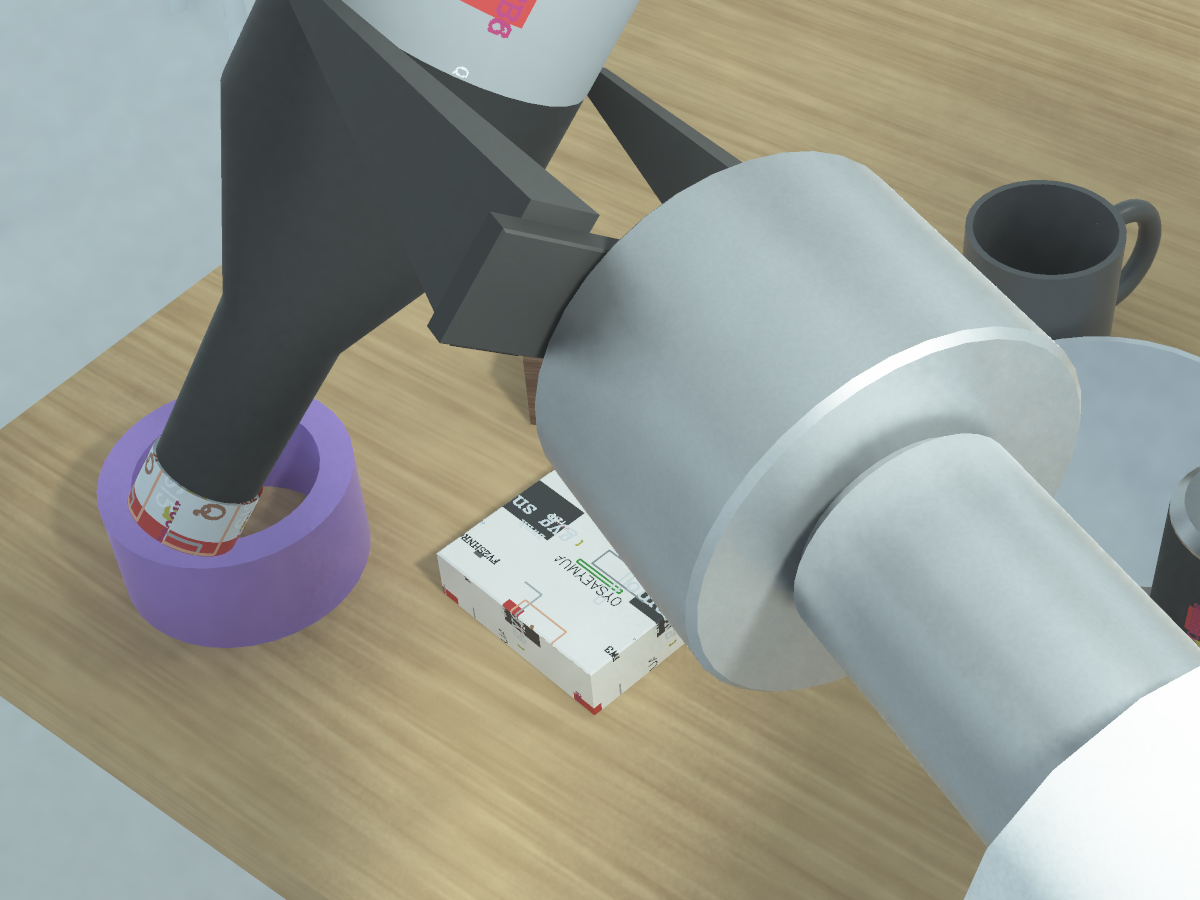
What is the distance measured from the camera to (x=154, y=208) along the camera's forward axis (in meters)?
2.51

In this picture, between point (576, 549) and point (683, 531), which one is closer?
point (683, 531)

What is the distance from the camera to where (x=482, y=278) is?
32.9 cm

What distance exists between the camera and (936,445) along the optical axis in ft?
1.05

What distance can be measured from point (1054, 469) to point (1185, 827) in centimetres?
10.4

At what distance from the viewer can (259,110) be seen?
1.404 ft

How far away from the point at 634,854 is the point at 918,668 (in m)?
0.42

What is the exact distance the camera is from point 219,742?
75.1 cm

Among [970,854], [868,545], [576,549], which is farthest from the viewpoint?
[576,549]

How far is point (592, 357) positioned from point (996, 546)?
0.08 metres

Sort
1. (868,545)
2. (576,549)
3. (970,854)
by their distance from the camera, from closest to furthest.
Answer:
(868,545)
(970,854)
(576,549)

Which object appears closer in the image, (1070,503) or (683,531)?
(683,531)

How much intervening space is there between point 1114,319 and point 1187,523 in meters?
0.28

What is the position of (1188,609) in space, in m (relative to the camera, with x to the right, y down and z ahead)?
(0.190, 0.052, 0.634)

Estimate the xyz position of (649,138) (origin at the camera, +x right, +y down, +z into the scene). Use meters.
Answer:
(0.011, -0.071, 0.446)

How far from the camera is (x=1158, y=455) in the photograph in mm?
811

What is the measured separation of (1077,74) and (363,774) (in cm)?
54.7

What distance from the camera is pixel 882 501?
0.31 m

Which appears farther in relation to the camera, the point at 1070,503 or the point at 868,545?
the point at 1070,503

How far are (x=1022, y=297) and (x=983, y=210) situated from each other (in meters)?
0.05

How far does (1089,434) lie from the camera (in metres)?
0.82

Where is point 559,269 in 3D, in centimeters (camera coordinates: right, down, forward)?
(-0.7, -3.1, 33.7)

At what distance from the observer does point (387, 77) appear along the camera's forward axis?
37.4cm
